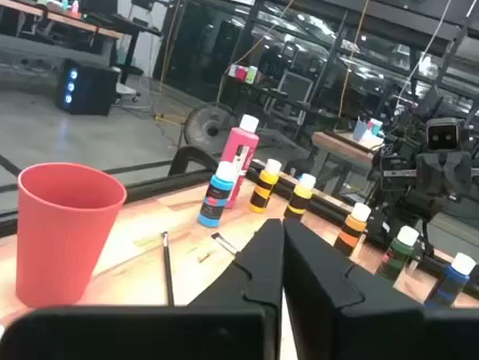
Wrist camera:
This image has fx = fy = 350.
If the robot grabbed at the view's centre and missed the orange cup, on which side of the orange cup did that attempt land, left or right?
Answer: right
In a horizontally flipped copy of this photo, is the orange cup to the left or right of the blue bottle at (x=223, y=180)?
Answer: right
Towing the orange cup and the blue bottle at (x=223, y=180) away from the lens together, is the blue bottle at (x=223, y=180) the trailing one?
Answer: no
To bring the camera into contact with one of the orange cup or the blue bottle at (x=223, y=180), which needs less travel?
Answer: the orange cup
